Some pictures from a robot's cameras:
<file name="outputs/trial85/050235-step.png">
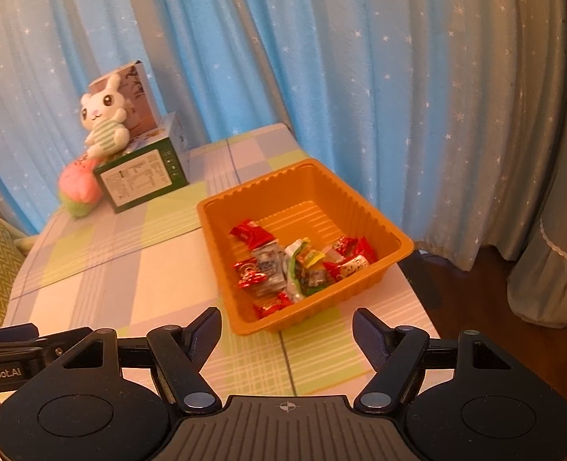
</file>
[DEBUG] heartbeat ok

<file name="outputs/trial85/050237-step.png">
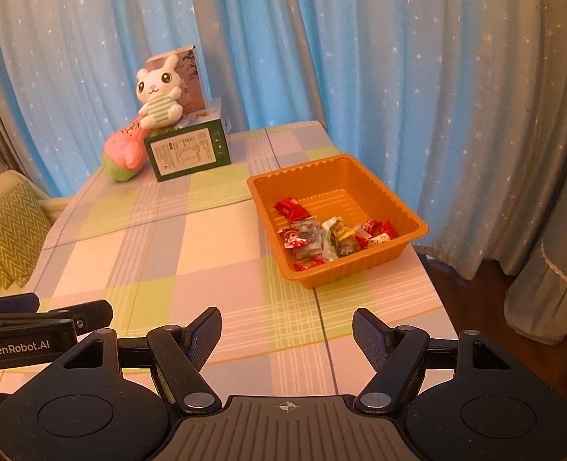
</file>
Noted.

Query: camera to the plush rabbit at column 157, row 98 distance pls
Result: about 65.5 cm
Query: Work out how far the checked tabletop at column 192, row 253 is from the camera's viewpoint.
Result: about 52.1 cm
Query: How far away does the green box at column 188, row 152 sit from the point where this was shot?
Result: about 71.6 cm
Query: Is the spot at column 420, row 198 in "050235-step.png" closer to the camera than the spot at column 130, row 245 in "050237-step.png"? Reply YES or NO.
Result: NO
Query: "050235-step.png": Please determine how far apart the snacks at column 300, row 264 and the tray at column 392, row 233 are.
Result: about 12.5 cm
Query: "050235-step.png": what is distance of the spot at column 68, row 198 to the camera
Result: about 64.8 cm
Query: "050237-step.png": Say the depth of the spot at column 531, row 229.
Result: about 98.9 cm
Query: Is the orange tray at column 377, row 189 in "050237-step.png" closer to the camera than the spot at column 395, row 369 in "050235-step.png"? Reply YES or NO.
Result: NO
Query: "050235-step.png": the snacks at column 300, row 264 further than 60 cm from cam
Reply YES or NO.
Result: NO
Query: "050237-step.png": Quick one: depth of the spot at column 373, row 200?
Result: about 50.9 cm
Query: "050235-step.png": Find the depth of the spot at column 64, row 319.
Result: about 42.7 cm
